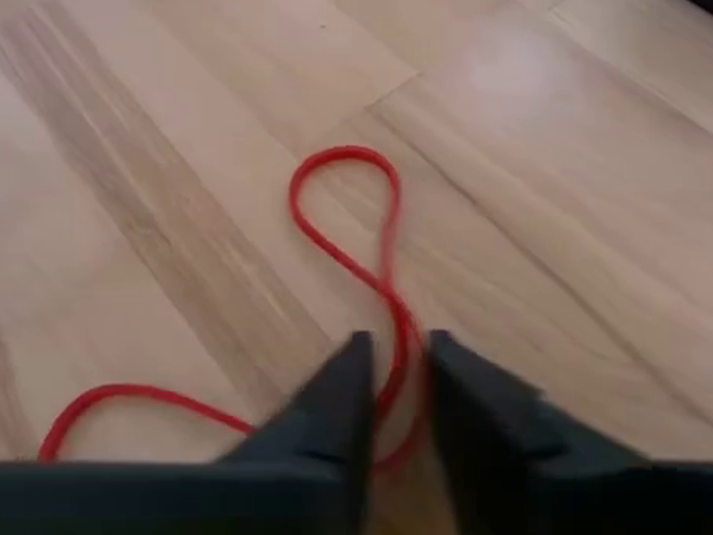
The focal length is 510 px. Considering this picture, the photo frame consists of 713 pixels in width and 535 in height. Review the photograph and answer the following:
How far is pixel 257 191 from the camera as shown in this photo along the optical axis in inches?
4.35

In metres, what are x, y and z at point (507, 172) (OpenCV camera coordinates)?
(0.035, -0.022, 0.117)

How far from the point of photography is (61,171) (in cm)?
11.1

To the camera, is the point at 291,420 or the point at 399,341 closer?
the point at 291,420

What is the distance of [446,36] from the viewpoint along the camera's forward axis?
135mm

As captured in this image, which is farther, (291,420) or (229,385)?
(229,385)

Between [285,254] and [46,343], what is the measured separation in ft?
0.158

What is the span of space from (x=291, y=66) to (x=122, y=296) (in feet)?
0.231

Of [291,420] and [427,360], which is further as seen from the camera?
[427,360]

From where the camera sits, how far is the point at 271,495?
1.35 inches

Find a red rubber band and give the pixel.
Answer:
(349, 241)

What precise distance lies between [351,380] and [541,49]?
0.105 metres

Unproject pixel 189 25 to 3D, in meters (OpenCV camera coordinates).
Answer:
(-0.044, -0.064, 0.134)

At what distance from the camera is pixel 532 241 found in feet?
0.358

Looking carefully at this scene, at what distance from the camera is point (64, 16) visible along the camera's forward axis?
0.440ft

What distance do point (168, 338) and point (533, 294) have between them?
0.239ft

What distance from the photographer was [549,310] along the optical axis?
0.103 m

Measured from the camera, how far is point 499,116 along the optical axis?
0.407 feet
